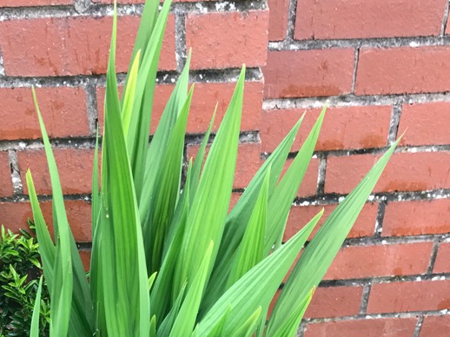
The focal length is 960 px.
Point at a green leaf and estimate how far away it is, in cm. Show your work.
Position in the image: (213, 192)
Opposite edges: (178, 287), (244, 69)
Size in pixels = sqrt((244 - 178)^2 + (287 - 69)^2) = 228 px
Real size: about 24.6 cm
Distance = focal length * real size / size in pixels = 960 * 24.6 / 228 = 103.6 cm
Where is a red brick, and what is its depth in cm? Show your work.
Position in the image: (72, 45)
Opposite edges: (1, 45), (175, 42)
Size in pixels = sqrt((175 - 1)^2 + (45 - 42)^2) = 174 px
Real size: about 22.9 cm
Distance = focal length * real size / size in pixels = 960 * 22.9 / 174 = 126.3 cm
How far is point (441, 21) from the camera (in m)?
1.378
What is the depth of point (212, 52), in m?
1.286
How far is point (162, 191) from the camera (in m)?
1.135
